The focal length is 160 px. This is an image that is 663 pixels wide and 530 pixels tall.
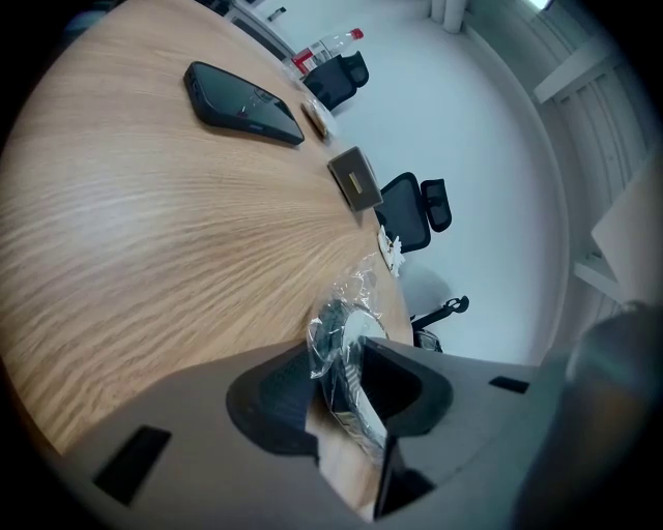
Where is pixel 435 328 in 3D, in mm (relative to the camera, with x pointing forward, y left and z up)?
(1495, -1137, -735)

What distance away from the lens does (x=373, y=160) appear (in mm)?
1231

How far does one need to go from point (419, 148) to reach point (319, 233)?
1500mm

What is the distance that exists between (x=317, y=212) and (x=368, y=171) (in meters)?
0.159

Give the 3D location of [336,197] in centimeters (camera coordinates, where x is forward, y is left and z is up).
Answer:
(25.6, -0.4, 11.3)

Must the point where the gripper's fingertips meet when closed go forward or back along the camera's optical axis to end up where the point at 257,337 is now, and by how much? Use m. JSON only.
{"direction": "back", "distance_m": 0.034}

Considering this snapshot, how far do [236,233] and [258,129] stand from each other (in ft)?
0.352

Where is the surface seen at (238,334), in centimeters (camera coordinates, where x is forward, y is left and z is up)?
(6.8, 4.8, -3.6)

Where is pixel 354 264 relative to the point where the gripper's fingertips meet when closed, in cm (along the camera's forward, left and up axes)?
(12.8, -2.4, 5.1)

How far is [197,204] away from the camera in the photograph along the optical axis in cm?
6.3

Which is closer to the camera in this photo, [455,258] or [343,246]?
[343,246]

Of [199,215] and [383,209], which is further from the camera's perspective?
[383,209]

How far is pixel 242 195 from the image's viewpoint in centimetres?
9.2

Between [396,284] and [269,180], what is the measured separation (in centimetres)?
60.1

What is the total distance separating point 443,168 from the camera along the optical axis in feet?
3.429

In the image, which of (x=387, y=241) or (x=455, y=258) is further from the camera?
(x=455, y=258)

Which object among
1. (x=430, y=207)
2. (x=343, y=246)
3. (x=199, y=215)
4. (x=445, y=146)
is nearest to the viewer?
(x=199, y=215)

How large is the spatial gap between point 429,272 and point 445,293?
0.964 ft

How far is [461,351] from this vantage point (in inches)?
56.99

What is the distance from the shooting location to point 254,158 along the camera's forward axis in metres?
0.107

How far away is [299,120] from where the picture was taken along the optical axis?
0.724 ft

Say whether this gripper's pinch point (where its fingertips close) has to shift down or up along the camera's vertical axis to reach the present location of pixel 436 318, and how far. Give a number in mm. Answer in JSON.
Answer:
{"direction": "down", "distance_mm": 426}

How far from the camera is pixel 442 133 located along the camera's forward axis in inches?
36.83

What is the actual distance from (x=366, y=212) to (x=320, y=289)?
1.236ft

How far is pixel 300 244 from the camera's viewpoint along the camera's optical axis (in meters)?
0.135

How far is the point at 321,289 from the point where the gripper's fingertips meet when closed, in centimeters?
5.0

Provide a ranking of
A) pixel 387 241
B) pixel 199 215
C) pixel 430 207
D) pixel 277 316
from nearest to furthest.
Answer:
pixel 199 215 → pixel 277 316 → pixel 387 241 → pixel 430 207
